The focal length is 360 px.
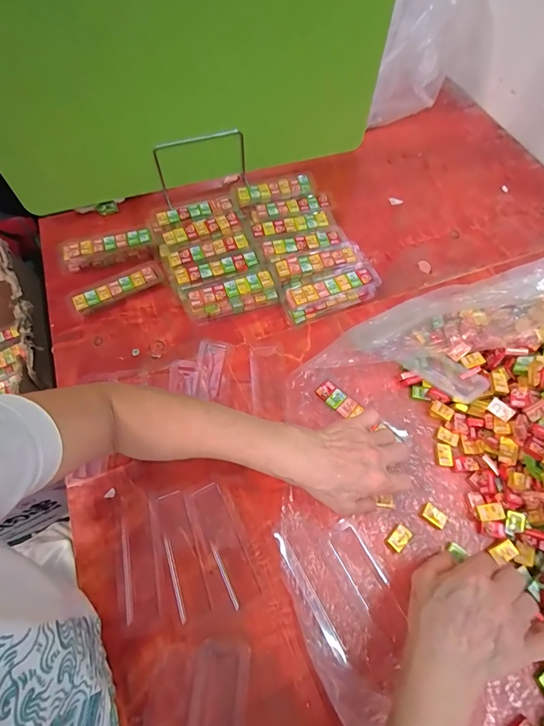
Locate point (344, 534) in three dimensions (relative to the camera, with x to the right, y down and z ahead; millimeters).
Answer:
(79, 188, 396)

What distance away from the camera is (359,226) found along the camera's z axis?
602mm

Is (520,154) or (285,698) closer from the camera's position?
(285,698)

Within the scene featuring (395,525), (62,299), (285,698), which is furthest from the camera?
(62,299)

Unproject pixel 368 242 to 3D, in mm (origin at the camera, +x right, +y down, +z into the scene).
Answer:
(158, -197, 590)

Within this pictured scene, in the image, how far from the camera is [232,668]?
0.342 meters

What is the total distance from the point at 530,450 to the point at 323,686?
312 millimetres

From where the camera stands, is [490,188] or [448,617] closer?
[448,617]

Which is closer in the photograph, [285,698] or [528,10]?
[285,698]

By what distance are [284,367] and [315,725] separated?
1.187 feet

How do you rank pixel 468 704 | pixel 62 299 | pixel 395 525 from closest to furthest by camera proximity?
1. pixel 468 704
2. pixel 395 525
3. pixel 62 299

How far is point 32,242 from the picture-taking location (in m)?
1.158

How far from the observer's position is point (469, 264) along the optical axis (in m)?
0.584

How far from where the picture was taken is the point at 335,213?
0.599 meters

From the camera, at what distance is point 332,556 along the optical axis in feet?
1.269

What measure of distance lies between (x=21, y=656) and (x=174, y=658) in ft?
0.586

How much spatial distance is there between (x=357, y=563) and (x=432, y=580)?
79mm

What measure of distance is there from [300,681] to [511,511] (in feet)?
0.920

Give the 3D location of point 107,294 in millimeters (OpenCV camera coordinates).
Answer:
(-238, -99, 522)

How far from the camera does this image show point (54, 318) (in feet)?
1.720

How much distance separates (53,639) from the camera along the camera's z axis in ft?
0.760

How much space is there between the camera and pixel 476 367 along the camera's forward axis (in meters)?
0.442

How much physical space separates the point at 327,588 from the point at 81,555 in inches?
10.42
